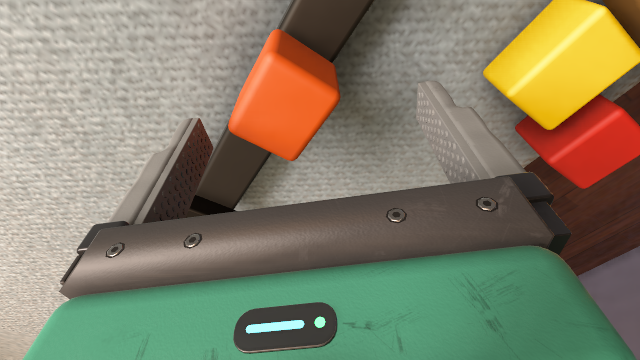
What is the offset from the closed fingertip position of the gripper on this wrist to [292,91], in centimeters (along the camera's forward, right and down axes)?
(-0.9, -0.8, -1.1)

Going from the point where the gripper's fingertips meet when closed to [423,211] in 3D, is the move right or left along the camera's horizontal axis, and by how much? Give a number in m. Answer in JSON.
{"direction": "right", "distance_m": 0.030}

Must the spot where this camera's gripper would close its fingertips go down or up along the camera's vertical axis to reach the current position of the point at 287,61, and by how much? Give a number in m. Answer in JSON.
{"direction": "up", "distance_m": 0.023}

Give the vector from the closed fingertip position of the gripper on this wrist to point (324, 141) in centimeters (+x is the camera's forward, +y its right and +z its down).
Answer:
(9.2, 0.9, 0.1)

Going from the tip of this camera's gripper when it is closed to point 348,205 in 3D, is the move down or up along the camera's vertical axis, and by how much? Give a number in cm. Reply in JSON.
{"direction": "down", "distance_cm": 3.9}

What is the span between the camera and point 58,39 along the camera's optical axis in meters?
0.197

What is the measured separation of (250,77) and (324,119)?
0.046 m

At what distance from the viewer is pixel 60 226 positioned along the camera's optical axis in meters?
0.311

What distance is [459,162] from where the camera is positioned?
110 mm

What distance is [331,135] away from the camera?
0.250 metres

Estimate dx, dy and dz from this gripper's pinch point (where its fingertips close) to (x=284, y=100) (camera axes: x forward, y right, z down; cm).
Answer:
(-0.6, -1.2, -0.7)

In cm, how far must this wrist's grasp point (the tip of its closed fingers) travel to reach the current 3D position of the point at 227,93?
9.3

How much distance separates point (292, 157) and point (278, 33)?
6.8 cm

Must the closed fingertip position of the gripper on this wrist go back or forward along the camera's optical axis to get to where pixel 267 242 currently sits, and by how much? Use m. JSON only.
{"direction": "back", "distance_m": 0.089}

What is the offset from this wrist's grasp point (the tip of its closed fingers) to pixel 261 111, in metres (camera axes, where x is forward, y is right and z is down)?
(-0.002, -0.025, -0.003)

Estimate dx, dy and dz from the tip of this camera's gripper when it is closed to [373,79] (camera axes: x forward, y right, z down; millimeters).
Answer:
(59, 44, -39)

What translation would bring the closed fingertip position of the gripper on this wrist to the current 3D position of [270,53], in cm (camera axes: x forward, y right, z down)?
(-1.8, -1.7, -2.6)

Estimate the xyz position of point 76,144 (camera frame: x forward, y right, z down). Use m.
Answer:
(0.248, -0.196, -0.029)

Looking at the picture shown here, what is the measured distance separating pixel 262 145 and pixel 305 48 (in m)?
0.060

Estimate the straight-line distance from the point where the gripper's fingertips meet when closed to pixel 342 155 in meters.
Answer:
0.106
